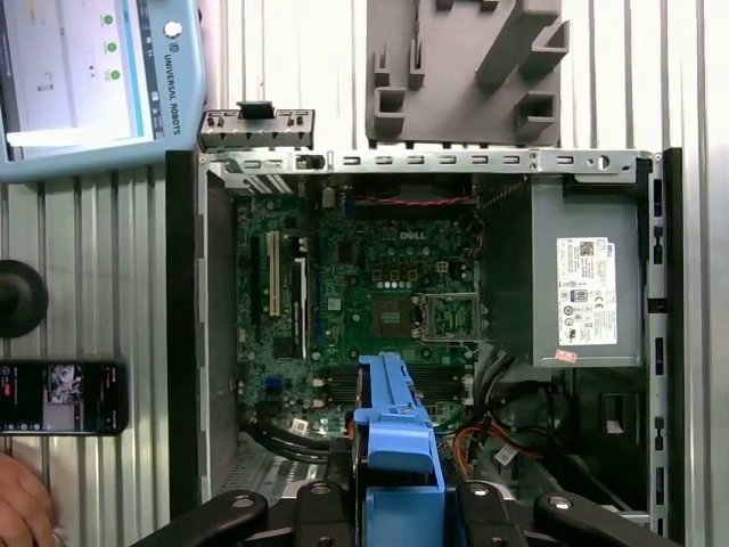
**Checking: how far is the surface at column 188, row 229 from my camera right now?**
Roughly 12.2 in.

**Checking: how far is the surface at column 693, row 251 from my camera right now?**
Roughly 19.0 in.

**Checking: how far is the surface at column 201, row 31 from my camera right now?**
Roughly 18.8 in.

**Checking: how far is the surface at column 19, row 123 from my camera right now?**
Roughly 17.8 in.

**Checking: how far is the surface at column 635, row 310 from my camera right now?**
Roughly 12.7 in.

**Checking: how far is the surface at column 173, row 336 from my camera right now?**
Roughly 12.1 in.

